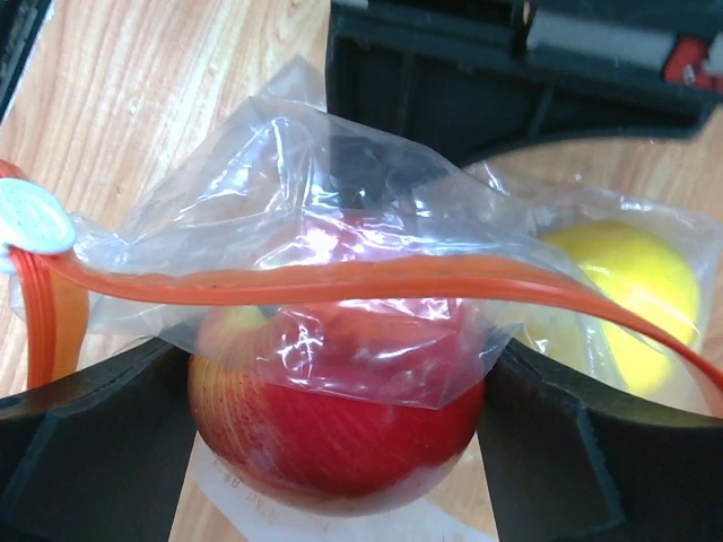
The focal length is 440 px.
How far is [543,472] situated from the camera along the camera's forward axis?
85 millimetres

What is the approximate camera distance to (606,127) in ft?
0.375

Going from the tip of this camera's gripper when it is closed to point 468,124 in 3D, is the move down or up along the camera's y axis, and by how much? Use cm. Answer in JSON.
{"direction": "up", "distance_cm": 6.3}

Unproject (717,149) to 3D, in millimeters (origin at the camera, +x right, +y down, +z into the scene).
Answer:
(201, -66, 243)

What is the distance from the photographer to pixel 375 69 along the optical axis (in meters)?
0.129

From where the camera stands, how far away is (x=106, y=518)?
0.275 ft

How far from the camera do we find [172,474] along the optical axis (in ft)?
0.371

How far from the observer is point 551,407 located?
3.22 inches

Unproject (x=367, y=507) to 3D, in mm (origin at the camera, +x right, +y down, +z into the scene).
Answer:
(2, 56, 101)

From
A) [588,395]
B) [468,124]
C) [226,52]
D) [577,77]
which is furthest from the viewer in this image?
[226,52]

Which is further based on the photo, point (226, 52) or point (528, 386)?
point (226, 52)

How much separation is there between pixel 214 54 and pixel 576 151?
17.6 centimetres

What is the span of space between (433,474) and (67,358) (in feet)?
0.302

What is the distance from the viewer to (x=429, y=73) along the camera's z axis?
4.82 inches

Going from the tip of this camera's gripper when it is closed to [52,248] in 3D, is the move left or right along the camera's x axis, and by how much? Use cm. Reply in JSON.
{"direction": "left", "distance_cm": 5.9}

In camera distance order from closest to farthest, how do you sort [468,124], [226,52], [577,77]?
[577,77], [468,124], [226,52]

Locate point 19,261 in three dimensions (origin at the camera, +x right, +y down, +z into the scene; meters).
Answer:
(-0.072, -0.001, 0.092)

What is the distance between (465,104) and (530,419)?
87mm

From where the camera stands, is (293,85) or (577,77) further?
(293,85)

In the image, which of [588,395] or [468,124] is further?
[468,124]

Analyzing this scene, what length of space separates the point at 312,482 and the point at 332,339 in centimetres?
3.1

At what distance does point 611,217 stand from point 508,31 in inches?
6.22

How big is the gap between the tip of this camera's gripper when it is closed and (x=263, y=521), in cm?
10.0

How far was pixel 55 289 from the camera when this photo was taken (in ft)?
0.319

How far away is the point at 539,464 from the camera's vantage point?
8.8 cm

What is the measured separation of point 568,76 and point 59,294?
0.127m

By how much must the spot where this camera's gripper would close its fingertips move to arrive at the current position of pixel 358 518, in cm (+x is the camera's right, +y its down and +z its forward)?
(0.7, 9.2, 4.6)
